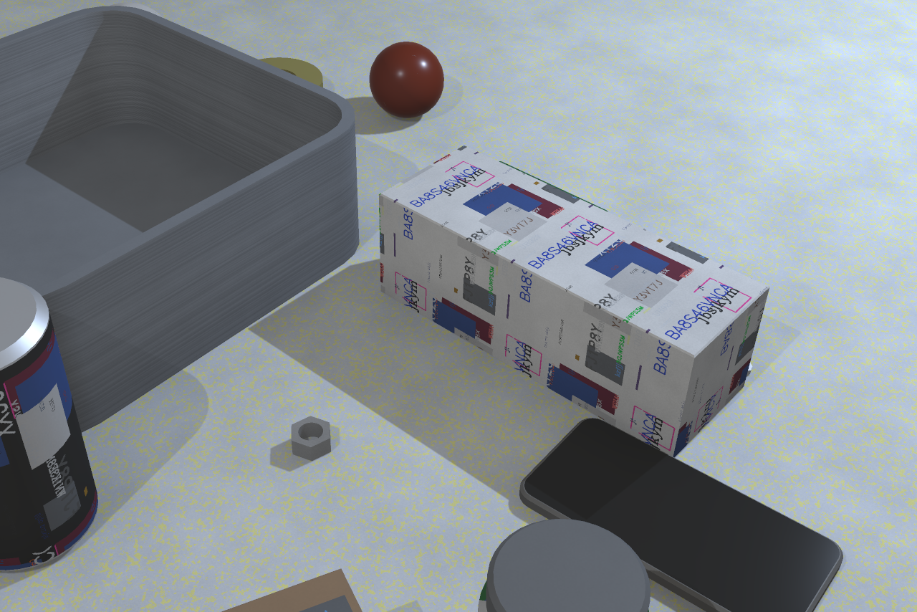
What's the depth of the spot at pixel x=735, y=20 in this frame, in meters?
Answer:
0.977 m
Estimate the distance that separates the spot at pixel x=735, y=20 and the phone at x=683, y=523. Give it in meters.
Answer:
0.600 m
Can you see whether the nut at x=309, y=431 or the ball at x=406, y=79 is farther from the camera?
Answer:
the ball
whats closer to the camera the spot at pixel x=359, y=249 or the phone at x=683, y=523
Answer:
the phone at x=683, y=523
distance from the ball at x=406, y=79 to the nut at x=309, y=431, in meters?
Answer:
0.320 m
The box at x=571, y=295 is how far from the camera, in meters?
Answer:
0.550 m
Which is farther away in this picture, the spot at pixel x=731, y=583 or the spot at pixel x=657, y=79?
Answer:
the spot at pixel x=657, y=79
